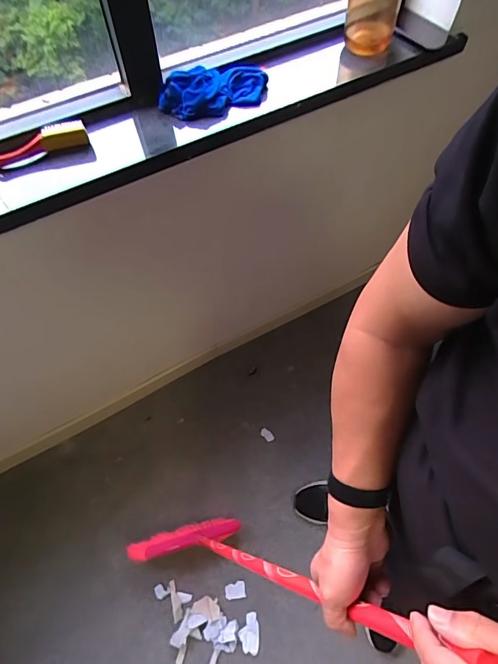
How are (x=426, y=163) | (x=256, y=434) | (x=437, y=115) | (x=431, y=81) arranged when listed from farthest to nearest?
(x=256, y=434) → (x=426, y=163) → (x=437, y=115) → (x=431, y=81)

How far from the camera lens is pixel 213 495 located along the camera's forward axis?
1304mm

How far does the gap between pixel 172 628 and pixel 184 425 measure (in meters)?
0.575

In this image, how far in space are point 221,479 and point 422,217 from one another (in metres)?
1.200

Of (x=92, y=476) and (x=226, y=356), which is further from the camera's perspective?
(x=226, y=356)

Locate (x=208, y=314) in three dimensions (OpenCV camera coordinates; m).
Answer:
(-0.138, -0.061, 1.381)

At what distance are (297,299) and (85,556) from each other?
1101mm

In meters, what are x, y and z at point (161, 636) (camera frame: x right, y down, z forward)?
(-0.243, 0.845, 1.115)

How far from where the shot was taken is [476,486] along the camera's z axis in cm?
28.6

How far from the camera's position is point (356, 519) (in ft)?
1.408

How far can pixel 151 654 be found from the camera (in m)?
1.095

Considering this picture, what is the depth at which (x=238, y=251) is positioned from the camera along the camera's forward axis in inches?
47.12

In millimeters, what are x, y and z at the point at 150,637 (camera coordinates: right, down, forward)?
(-273, 846, 1113)

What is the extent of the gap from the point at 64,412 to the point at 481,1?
1.516 metres

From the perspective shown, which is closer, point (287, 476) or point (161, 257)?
point (161, 257)

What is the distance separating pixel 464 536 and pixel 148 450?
1.176m

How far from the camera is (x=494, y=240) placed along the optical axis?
8.99 inches

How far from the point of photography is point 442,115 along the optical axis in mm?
1051

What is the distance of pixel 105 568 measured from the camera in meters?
1.200

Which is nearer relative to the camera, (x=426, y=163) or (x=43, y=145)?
(x=43, y=145)

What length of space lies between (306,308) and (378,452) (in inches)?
47.28

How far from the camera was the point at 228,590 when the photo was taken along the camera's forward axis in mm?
1175

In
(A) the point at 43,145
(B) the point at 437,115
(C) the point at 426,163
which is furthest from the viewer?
(C) the point at 426,163
